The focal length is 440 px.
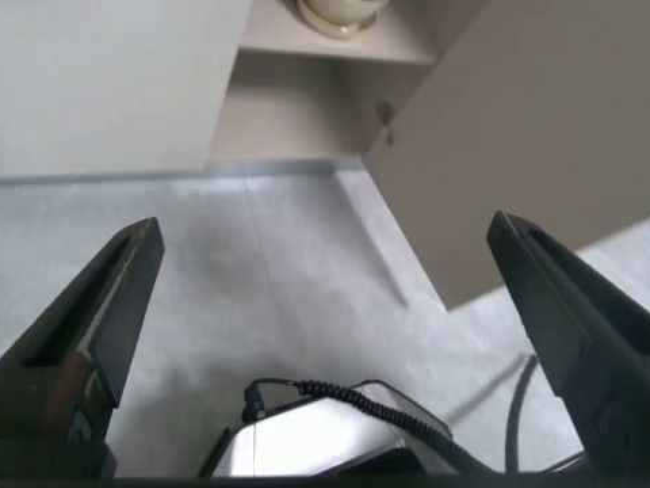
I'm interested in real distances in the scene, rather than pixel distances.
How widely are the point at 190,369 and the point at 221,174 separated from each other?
433mm

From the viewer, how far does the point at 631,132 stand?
590 mm

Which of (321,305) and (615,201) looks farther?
(321,305)

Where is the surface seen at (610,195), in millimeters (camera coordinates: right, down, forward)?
(389, -66, 628)

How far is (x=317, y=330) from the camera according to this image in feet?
3.109

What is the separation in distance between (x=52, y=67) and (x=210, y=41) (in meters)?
0.207

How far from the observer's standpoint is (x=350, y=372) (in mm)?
938

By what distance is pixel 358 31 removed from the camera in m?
0.741

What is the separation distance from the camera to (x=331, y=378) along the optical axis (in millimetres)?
905

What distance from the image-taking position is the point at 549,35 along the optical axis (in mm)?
640

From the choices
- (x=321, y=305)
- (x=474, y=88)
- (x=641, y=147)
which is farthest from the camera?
(x=321, y=305)

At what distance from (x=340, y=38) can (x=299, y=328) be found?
0.560 meters

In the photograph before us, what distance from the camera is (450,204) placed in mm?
853

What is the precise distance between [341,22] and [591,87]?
36.7cm

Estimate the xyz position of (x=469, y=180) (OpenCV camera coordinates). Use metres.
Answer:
(0.255, -0.112, 0.805)

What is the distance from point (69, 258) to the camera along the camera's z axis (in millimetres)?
804

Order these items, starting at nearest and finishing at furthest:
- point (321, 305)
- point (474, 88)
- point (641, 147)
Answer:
point (641, 147), point (474, 88), point (321, 305)

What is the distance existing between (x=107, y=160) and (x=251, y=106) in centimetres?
33.4

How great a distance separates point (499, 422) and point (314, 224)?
0.625 metres

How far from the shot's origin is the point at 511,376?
111.3cm

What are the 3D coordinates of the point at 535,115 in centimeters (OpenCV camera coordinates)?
(31.4, -19.2, 68.3)

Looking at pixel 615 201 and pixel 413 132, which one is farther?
pixel 413 132

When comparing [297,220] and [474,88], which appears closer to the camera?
[474,88]
